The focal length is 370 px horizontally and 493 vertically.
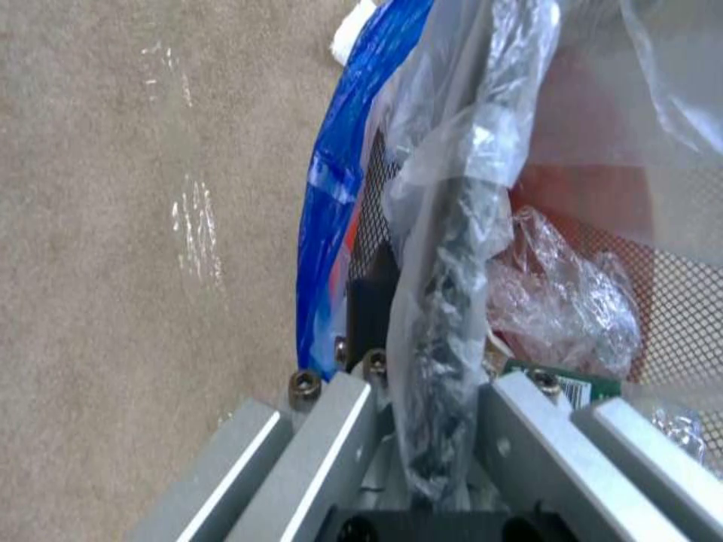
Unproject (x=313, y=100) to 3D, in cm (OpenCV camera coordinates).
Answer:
(-6.0, -16.7, 48.0)

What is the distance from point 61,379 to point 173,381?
9.6 cm

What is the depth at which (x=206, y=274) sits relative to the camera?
0.41 metres

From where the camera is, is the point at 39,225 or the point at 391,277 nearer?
the point at 391,277

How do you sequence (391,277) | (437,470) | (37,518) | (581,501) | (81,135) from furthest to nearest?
(81,135) → (37,518) → (391,277) → (437,470) → (581,501)

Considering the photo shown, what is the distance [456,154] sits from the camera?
0.315ft

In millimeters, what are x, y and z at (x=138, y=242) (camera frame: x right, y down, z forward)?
(-231, -22, 381)

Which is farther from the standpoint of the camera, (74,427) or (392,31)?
(74,427)

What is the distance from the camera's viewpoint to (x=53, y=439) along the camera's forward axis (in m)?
0.34

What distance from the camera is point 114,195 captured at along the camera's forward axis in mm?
376

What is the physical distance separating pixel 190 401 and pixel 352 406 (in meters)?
0.36

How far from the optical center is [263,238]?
1.432 ft

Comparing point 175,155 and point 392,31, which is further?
point 175,155

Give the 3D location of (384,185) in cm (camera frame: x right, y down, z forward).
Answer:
(1.0, -2.7, 15.3)

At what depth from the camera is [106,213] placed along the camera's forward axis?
372 mm

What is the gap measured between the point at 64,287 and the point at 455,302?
40.4 centimetres

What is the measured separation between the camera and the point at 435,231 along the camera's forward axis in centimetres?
9.7

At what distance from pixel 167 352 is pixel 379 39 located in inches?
13.03

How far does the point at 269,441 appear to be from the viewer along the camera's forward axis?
8.2 centimetres

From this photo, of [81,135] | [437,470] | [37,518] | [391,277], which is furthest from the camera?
[81,135]

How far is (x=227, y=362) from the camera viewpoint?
1.339ft

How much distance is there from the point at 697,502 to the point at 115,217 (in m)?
0.45

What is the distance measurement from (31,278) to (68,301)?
3.4 centimetres
